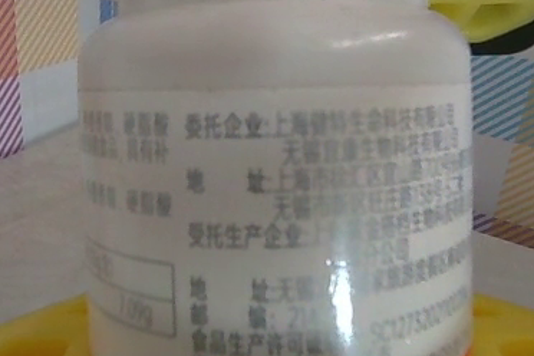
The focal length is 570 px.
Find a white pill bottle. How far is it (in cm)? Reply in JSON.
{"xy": [273, 185], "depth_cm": 5.0}
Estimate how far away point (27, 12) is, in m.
0.579
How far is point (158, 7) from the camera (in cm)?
5.7
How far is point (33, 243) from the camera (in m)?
0.453
